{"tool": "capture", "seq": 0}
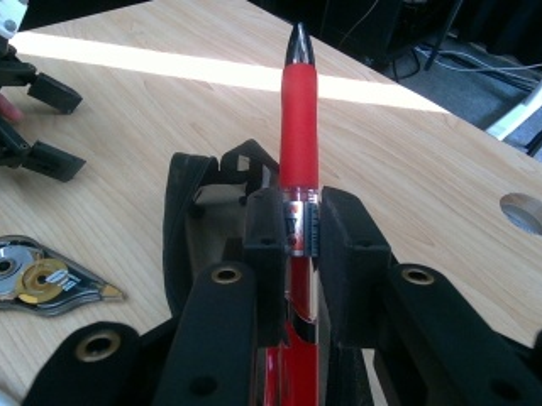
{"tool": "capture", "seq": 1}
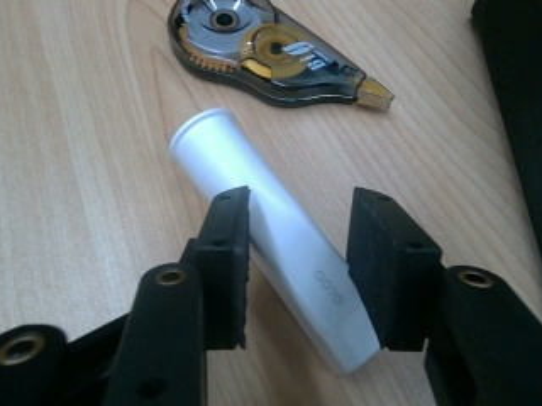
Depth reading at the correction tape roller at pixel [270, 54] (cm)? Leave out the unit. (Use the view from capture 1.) 15.1
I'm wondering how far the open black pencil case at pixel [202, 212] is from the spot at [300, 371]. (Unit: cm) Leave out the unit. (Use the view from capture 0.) 20.6
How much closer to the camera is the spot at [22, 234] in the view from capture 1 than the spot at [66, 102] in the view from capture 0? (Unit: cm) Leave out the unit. 21.8
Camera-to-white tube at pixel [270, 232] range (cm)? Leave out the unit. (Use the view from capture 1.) 9.5
